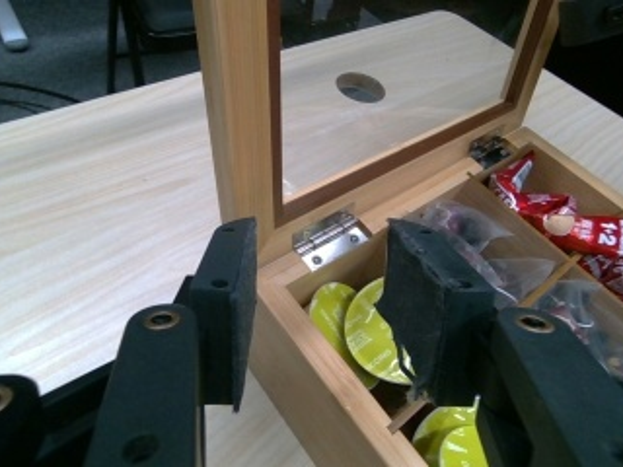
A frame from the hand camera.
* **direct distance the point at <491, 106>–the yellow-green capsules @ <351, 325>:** 16.7 cm
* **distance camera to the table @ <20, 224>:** 25.1 cm
